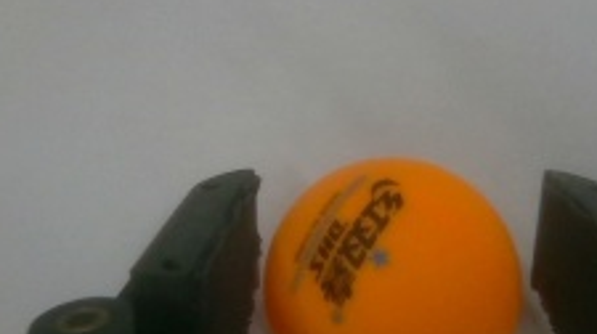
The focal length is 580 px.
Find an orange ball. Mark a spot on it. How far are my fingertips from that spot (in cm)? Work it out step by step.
Where the fingertips would meet: pixel (392, 208), depth ≈ 11.2 cm
Orange ball: pixel (391, 261), depth ≈ 7.7 cm
Ahead = object depth - fingertip depth = 7.7 - 11.2 = -3.5 cm
Right of the fingertips ≈ -0.3 cm
Down from the fingertips ≈ 0.5 cm
Distance = √(ahead² + right² + down²) = √((-3.5)² + (-0.3)² + 0.5²) = 3.5 cm
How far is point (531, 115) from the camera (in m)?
0.136
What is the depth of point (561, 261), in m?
0.088
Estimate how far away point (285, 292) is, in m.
0.081
